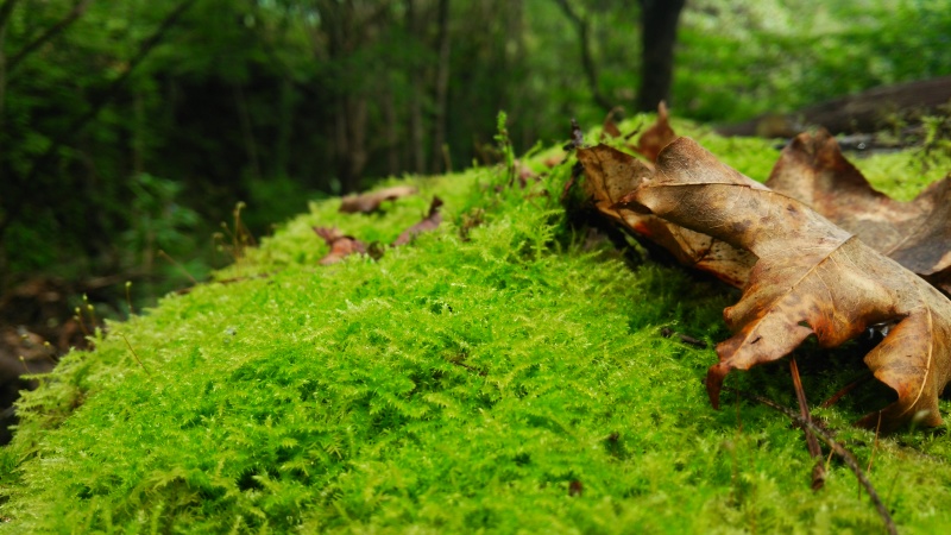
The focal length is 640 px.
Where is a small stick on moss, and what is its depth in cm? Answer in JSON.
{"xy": [808, 434], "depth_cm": 16.7}
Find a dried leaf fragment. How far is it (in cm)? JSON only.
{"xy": [663, 233], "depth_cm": 22.4}
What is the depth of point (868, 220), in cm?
24.0
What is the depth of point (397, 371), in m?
0.188
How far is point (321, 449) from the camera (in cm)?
17.2
